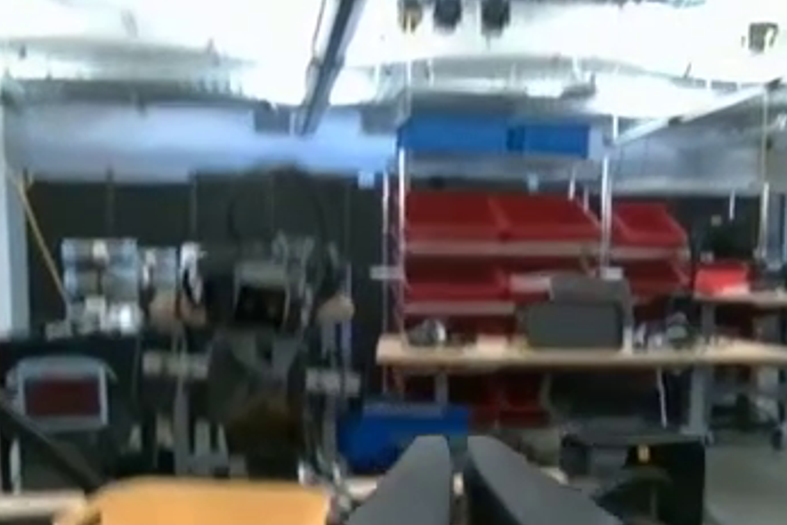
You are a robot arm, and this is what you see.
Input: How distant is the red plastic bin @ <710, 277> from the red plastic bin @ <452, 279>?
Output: 136.7 centimeters
